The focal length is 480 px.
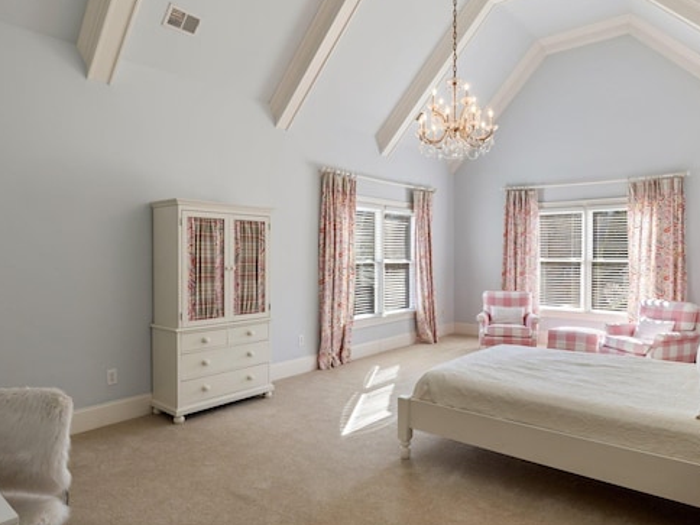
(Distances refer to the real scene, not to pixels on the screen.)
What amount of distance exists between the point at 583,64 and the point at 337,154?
11.6 feet

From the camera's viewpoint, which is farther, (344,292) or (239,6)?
(344,292)

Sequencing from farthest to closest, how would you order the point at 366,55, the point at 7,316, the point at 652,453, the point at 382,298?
the point at 382,298, the point at 366,55, the point at 7,316, the point at 652,453

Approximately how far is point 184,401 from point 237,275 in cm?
112

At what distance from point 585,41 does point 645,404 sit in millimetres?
5376

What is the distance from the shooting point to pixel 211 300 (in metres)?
4.19

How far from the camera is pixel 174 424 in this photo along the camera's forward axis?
3972 millimetres

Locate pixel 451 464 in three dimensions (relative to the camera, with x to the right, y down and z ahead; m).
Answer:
(0.67, 1.32, 3.11)

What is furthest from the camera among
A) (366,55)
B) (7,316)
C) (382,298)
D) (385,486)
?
(382,298)

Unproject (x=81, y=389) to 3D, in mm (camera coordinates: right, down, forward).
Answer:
(-2046, 974, 3887)

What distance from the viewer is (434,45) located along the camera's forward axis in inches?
218

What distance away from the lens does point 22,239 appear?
3.58 metres

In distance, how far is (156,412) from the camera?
422 centimetres

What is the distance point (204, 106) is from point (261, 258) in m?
1.51

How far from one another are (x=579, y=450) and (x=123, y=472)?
272 cm

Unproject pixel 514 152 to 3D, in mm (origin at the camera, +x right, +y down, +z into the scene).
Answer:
(2424, -1619, 6878)

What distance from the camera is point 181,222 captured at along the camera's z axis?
13.0 feet

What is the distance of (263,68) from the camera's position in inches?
187

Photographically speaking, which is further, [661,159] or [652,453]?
[661,159]

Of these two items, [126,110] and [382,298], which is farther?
[382,298]

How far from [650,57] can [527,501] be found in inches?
220

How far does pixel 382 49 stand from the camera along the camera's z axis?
5.19 metres

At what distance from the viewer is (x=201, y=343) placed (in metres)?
4.12
